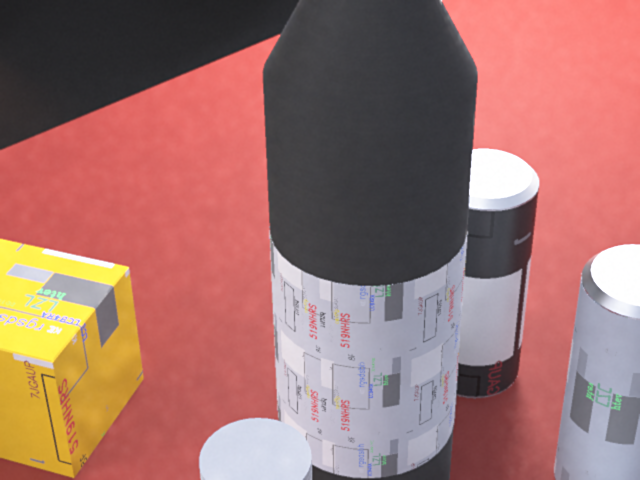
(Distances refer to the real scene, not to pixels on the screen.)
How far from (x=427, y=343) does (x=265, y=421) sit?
0.210m

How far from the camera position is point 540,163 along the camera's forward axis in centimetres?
87.0

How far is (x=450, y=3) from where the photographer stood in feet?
3.565

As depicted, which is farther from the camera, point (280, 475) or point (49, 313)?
point (49, 313)

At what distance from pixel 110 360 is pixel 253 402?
0.084 meters

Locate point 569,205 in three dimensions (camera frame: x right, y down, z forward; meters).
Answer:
(0.169, -0.023, 0.827)

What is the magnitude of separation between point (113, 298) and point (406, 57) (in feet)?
0.801

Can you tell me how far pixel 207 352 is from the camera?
0.710 m

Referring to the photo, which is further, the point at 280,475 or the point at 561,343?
the point at 561,343

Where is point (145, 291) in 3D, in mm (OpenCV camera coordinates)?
(-108, 32, 757)

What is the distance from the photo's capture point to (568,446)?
0.595 m

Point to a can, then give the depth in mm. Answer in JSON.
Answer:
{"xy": [496, 272], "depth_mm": 619}

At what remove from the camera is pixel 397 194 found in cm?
48.2

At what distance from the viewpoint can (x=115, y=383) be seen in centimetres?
65.6

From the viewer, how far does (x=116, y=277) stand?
0.636 metres

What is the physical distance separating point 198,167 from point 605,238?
0.947 feet

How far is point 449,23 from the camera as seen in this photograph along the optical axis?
0.478 m

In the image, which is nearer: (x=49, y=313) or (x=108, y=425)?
(x=49, y=313)
